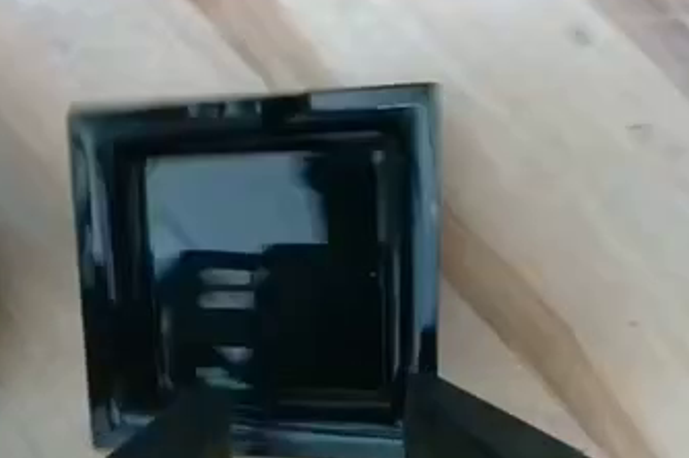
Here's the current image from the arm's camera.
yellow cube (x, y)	not in this picture
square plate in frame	yes
